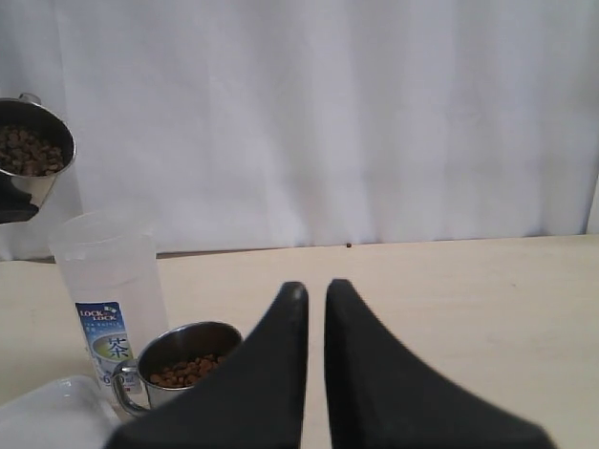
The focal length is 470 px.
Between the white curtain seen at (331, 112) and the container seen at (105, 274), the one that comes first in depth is the container.
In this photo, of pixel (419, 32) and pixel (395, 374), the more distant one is pixel (419, 32).
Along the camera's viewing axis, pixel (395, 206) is 69 cm out.
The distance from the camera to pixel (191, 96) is 63 cm.
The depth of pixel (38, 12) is 59 cm.
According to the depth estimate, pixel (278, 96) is 63 cm from the camera.
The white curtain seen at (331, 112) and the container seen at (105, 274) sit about 38 cm from each other.
